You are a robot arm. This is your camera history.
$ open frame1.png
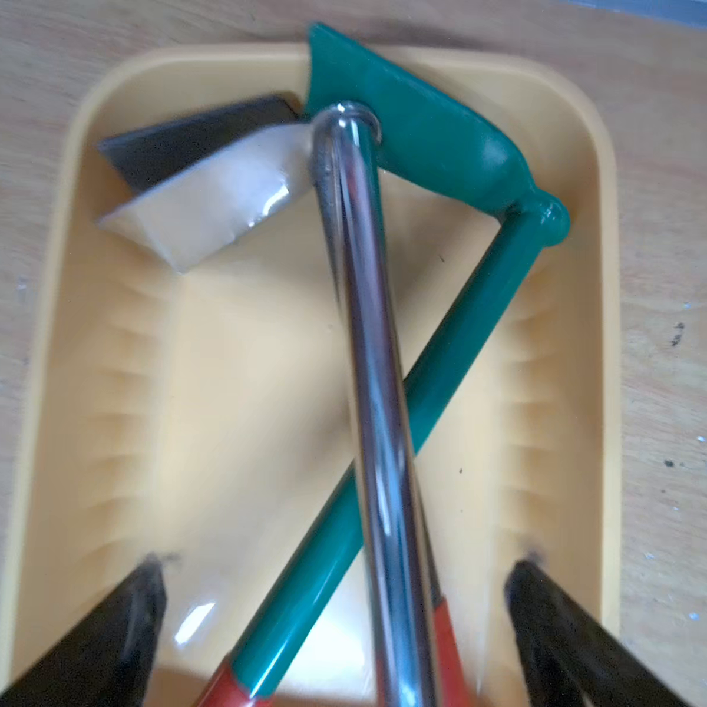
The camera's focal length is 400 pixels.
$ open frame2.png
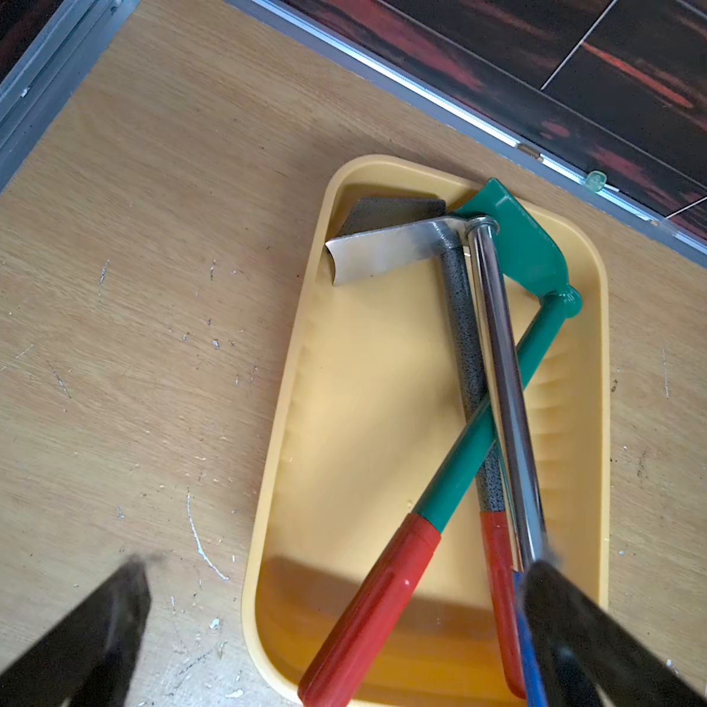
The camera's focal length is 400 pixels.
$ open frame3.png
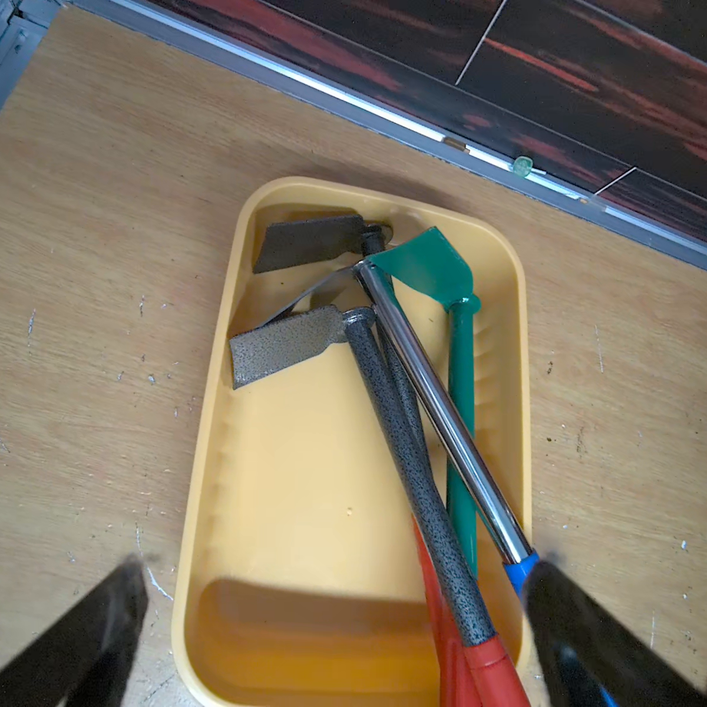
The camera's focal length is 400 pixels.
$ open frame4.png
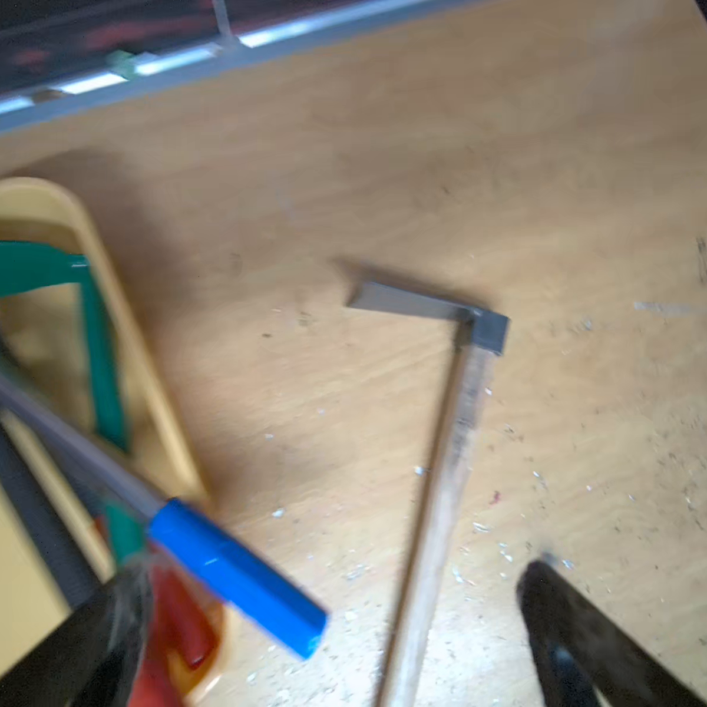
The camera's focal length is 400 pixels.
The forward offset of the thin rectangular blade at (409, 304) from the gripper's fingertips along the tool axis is 25.7 centimetres.
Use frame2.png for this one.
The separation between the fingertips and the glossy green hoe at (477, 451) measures 20.5 centimetres.
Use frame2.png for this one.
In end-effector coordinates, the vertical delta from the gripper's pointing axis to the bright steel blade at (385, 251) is 1.3 centimetres up.
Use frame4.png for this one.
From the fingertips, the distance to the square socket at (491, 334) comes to 26.4 centimetres.
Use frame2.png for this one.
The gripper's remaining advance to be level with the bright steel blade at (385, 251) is 26.4 centimetres.
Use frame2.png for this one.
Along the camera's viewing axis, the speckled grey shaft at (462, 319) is 32.2 centimetres out.
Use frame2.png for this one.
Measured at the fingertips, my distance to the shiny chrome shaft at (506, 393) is 21.6 centimetres.
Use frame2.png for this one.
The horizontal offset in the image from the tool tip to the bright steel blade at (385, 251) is 4.9 centimetres right.
